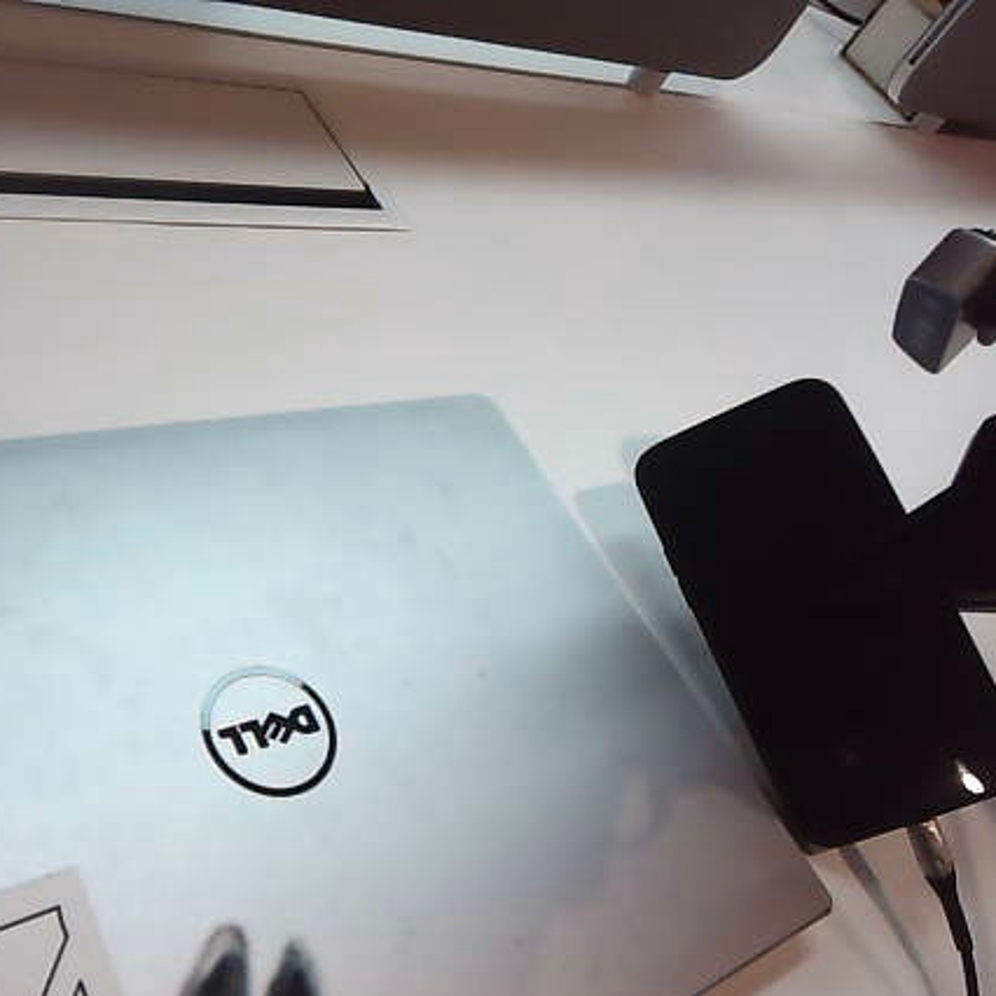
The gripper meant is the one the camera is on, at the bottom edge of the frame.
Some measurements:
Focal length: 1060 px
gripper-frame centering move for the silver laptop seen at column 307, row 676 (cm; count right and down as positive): (-0.9, 10.3)
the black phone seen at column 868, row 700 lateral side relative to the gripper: right
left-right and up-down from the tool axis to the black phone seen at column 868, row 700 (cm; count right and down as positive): (18.2, 14.0)
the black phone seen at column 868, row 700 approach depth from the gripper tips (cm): 23.7
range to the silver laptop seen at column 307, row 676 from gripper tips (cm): 22.0
